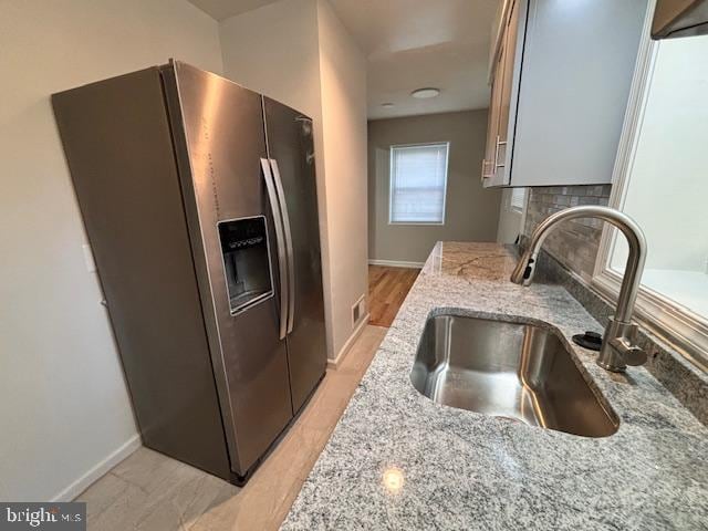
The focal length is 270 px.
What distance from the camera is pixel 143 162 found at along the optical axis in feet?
3.42

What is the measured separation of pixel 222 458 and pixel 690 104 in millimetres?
2190

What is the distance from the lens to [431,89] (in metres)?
3.21

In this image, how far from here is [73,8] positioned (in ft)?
3.83

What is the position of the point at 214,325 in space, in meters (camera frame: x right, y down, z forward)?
(-0.58, 0.25, 1.13)

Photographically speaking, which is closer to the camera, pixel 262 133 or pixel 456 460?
pixel 456 460

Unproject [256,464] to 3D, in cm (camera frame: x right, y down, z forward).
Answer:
(-51, 104, 143)

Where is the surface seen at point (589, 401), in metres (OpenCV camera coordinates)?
(0.57, 0.33, 0.66)

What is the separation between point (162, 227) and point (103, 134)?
0.43 meters

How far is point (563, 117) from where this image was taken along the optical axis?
3.16 feet

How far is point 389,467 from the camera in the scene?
0.45 meters

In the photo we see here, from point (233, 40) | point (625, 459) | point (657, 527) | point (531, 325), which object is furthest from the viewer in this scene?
point (233, 40)

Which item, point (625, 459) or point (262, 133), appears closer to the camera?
point (625, 459)

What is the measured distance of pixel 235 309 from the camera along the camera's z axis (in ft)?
3.95

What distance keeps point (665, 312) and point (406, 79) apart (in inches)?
121

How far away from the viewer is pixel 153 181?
3.43ft

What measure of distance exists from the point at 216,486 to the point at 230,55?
256 cm

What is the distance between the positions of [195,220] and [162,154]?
26cm

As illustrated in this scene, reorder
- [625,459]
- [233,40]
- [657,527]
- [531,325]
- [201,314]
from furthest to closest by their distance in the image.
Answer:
[233,40], [201,314], [531,325], [625,459], [657,527]

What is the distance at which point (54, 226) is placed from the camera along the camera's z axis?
3.89ft

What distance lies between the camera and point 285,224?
142 centimetres

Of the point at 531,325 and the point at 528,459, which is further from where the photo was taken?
the point at 531,325

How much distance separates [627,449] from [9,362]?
6.30ft
